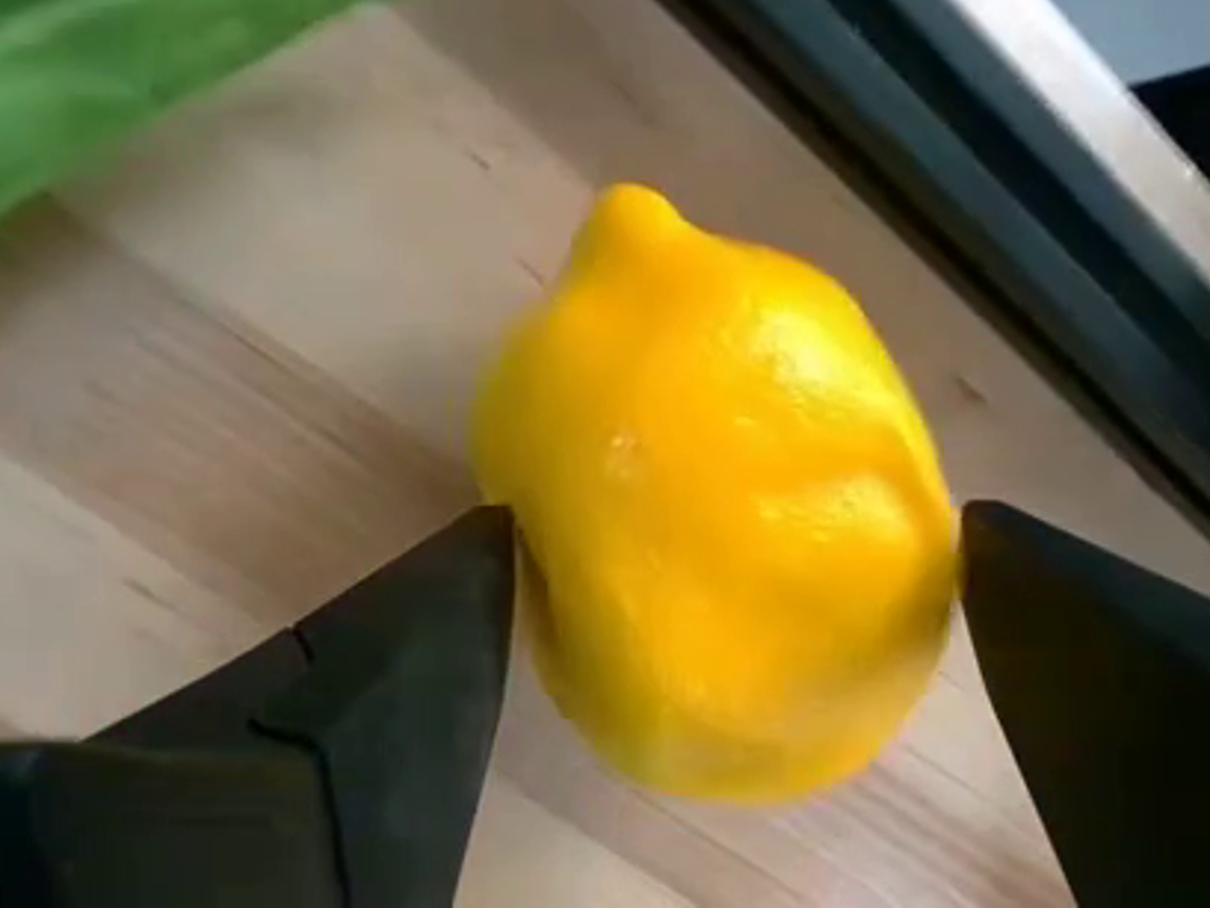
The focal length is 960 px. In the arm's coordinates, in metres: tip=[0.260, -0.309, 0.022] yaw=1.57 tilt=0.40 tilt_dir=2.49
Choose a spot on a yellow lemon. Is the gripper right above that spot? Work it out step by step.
Yellow lemon: pixel (714, 495)
Where the gripper would land: (753, 538)
Gap right in the picture ≈ -0.009 m
Gap up in the picture ≈ 0.008 m
Picture right, in the arm's axes = (cos(yaw), sin(yaw)) = (cos(1.57), sin(1.57)) = (0.001, 1.000)
Picture up, in the arm's axes = (-sin(yaw), cos(yaw)) = (-1.000, 0.001)
Move = gap right × picture right + gap up × picture up = -0.009 × (0.001, 1.000) + 0.008 × (-1.000, 0.001) = (-0.008, -0.009) m
New position = tip + move = (0.260, -0.309) + (-0.008, -0.009) = (0.252, -0.318) m
Distance to move = √((-0.008)² + (-0.009)²) = 0.012 m
Lined up (within 0.02 m)? 0.012 < 0.02, so yes
